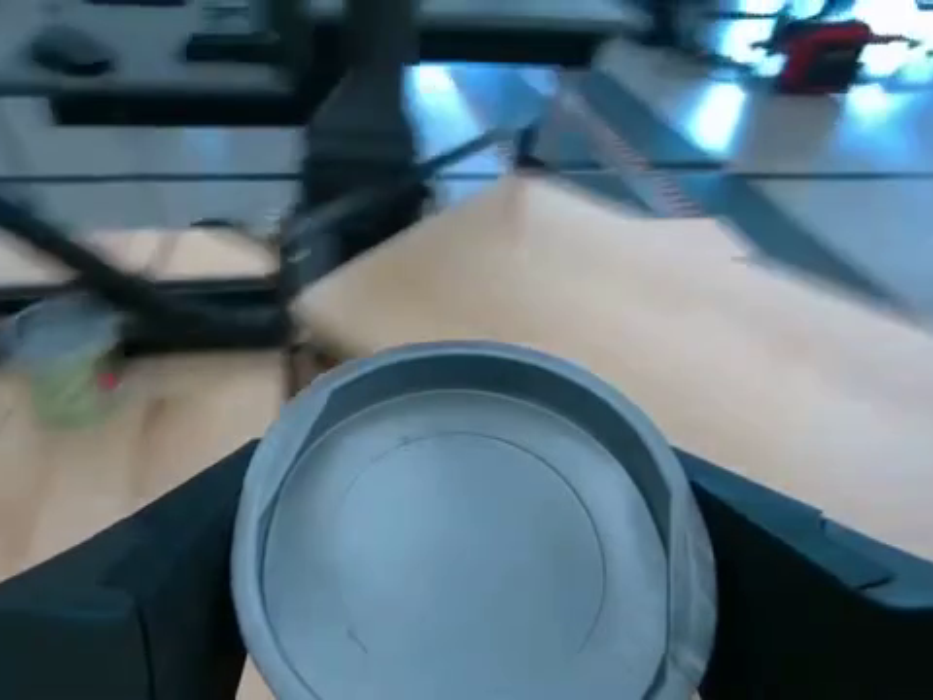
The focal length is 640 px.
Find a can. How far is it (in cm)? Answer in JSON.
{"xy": [463, 510], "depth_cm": 9.6}
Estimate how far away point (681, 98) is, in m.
3.44
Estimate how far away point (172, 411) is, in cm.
42.4
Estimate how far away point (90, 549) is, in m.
0.07
